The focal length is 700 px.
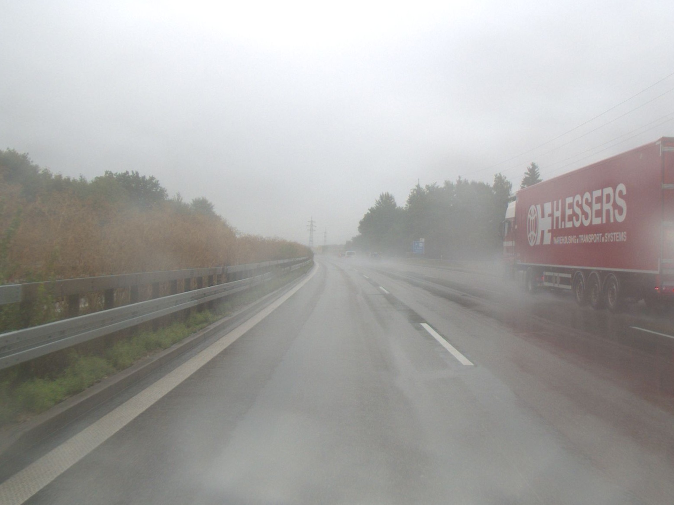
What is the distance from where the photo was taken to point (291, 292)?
1083 inches

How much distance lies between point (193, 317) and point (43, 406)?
7.92 m

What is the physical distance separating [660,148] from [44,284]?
1235cm

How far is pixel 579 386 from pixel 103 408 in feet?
17.4

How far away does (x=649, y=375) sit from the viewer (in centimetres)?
1452

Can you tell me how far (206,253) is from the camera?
59.2 ft

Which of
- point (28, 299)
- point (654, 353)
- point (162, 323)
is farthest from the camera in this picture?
point (654, 353)

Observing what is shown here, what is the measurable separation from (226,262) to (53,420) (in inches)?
600

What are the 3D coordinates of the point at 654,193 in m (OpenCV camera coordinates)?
(6.75, -1.21, 14.59)

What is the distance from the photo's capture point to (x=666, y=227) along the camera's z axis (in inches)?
600

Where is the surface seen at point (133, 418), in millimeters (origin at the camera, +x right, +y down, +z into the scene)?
(-1874, 1461, 6537)

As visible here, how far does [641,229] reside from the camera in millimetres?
16512

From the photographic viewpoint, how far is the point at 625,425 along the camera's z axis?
6.26m

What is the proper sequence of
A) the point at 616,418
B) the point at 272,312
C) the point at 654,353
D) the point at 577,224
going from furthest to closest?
the point at 577,224, the point at 272,312, the point at 654,353, the point at 616,418

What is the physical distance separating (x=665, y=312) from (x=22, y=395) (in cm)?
1253

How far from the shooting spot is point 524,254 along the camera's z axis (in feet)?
90.9

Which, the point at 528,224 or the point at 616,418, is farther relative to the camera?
the point at 528,224

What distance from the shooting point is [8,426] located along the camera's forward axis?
5951 millimetres

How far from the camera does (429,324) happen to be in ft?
50.1

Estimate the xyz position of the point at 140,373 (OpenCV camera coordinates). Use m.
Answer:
(-2.37, 1.39, 8.52)

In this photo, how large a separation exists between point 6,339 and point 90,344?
6.42ft

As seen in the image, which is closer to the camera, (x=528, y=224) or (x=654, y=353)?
(x=654, y=353)

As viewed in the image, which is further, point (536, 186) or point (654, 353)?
point (536, 186)
